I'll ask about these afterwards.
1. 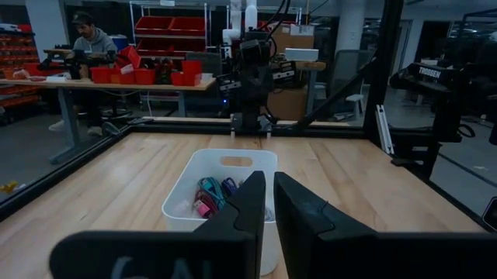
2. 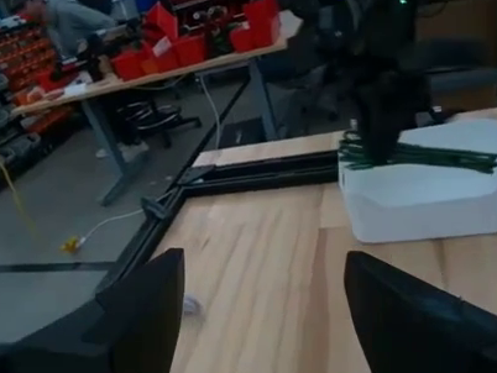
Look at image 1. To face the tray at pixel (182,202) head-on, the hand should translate 10.7 cm to the left and 14.9 cm down.
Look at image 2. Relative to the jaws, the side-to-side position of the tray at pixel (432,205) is 20.5 cm to the right.
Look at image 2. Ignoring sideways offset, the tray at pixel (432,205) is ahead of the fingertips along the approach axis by 31.7 cm.
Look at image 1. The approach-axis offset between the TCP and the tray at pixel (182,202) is 21.1 cm.
